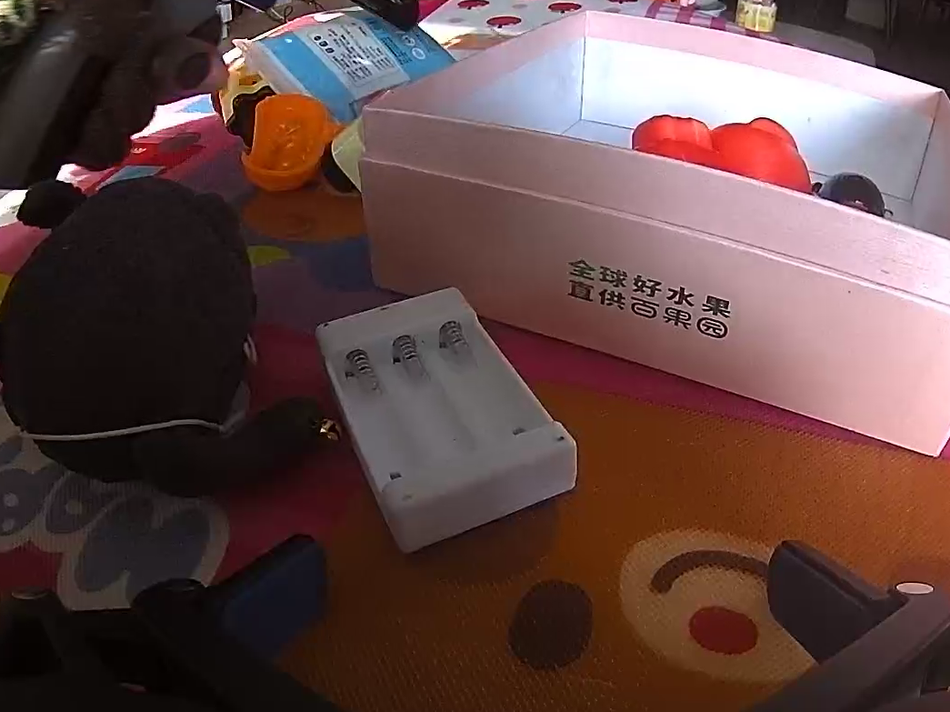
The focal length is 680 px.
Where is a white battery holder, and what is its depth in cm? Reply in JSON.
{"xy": [445, 416], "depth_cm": 17.1}
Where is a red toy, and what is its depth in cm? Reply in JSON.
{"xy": [727, 152], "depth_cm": 23.7}
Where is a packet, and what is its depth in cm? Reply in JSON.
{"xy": [355, 56], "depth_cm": 31.9}
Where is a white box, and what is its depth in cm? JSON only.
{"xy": [682, 279], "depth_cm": 18.3}
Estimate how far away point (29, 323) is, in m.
0.13
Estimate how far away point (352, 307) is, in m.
0.23
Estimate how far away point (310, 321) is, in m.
0.22
